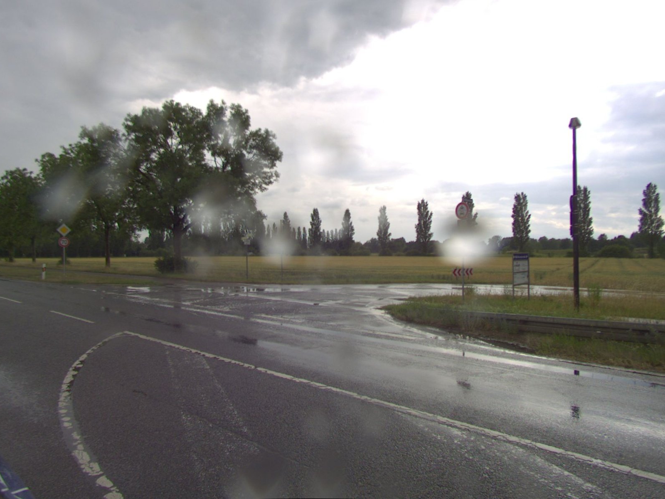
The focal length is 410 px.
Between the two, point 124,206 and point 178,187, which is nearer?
point 178,187

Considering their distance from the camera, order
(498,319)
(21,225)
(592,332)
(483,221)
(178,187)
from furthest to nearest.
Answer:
1. (21,225)
2. (178,187)
3. (483,221)
4. (498,319)
5. (592,332)

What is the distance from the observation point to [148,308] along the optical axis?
38.8ft

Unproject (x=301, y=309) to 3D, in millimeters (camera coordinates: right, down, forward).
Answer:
(-911, 1723, 12208)

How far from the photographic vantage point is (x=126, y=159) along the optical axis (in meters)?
33.5

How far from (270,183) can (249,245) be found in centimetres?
873

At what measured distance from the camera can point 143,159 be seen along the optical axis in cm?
2959

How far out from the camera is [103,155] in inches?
1047

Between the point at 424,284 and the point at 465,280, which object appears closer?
the point at 424,284

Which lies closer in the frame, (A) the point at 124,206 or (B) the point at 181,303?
(B) the point at 181,303

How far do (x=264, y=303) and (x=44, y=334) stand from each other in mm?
7001

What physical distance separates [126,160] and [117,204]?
460cm

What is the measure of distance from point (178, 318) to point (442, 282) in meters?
21.2

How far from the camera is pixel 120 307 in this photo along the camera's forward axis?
12.0m

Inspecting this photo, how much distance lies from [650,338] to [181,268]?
28.7 m

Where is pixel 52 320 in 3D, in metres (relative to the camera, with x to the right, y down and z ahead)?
(-6.16, 1.53, 8.89)

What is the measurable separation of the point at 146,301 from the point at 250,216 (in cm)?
1404

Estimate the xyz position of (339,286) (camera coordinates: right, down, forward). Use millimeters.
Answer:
(386, 2035, 23743)

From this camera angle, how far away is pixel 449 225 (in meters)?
15.1

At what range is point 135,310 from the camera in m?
11.3

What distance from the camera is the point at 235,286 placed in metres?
21.7

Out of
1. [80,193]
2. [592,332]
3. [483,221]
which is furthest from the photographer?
[80,193]

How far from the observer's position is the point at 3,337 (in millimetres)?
7301
